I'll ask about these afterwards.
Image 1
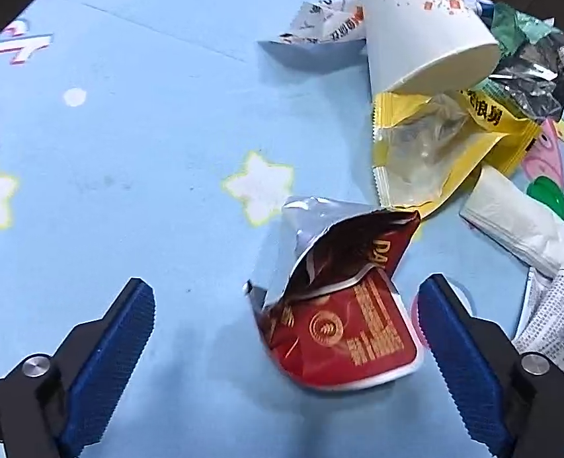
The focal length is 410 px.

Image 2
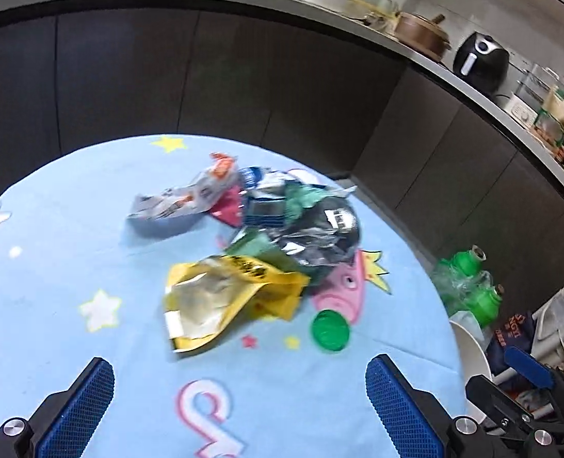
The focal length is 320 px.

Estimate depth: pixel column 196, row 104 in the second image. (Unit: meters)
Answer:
0.839
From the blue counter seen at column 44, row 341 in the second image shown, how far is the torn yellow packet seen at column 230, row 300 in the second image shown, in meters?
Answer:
0.155
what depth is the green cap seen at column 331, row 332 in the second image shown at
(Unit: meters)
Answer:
0.273
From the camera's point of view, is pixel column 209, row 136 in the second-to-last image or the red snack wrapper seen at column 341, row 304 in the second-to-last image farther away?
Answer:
pixel column 209, row 136 in the second-to-last image
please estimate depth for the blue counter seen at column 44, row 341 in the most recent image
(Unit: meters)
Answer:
0.180
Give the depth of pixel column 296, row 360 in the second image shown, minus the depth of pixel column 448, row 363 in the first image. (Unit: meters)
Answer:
0.150
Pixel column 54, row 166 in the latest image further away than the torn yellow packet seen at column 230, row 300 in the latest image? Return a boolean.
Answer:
True
